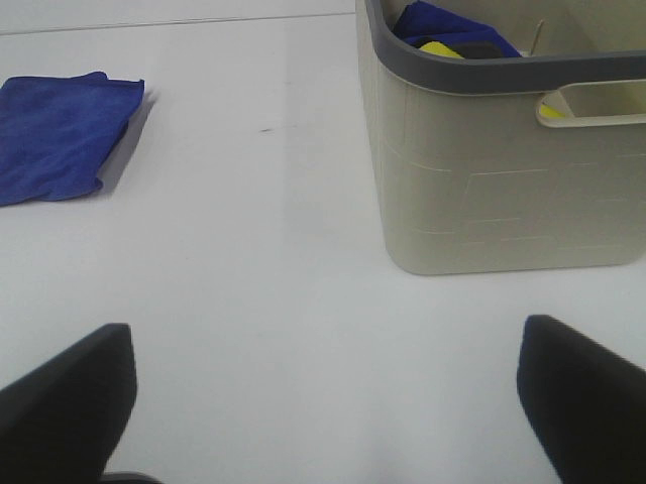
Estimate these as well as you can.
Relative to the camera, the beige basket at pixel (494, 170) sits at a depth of 12.4 inches.
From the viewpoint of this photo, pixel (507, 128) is 11.2 inches away.
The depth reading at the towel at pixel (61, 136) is 21.6 inches.
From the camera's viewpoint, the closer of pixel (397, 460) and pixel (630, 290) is pixel (397, 460).
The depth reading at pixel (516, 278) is 16.7 inches.
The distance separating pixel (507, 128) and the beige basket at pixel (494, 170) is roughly 1.4 inches.
